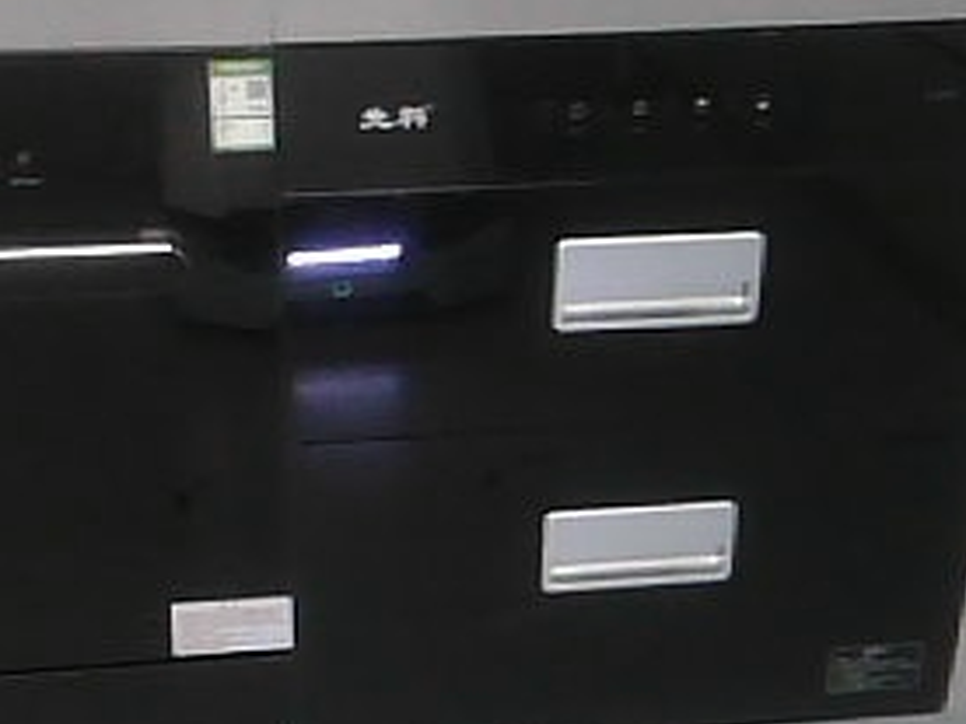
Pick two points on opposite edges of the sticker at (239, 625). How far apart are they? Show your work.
True size ≈ 10.0 cm
Opposite edges: (171, 630), (290, 623)
Size in pixels = √((290 - 171)² + (630 - 623)²) = 119 px
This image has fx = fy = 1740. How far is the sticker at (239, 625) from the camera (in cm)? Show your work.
Depth = focal length · true size / size in pixels = 1740 · 10.0 / 119 = 146.2 cm
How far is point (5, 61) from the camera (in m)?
1.209
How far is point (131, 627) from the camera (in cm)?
146.4
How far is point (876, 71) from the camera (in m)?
1.270
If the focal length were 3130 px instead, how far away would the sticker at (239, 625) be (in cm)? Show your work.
Depth = focal length · true size / size in pixels = 3130 · 10.0 / 119 = 263.0 cm
